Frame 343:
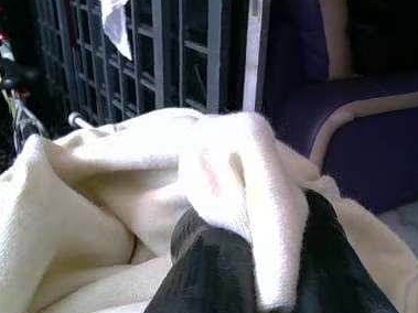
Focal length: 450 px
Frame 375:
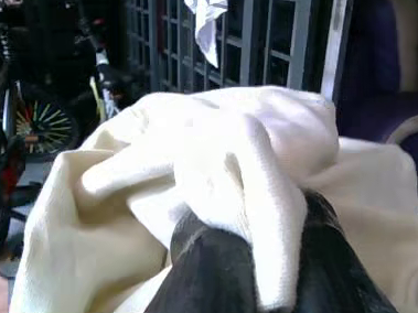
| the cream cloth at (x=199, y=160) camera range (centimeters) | 8 |
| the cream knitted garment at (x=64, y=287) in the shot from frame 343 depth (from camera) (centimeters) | 10 |
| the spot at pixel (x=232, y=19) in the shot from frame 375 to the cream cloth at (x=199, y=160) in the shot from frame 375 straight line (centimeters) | 130 |
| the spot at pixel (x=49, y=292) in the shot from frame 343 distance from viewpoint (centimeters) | 10 |
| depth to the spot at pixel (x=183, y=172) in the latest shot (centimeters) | 8 |
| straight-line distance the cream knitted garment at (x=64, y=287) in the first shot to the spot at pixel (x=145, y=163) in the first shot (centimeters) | 3 |
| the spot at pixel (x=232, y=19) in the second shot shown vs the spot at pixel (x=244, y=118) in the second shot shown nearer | spot at pixel (x=244, y=118) in the second shot shown |
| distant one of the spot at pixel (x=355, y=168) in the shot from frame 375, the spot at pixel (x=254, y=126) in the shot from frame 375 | spot at pixel (x=355, y=168) in the shot from frame 375 |
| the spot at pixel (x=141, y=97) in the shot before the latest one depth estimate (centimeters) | 128 |
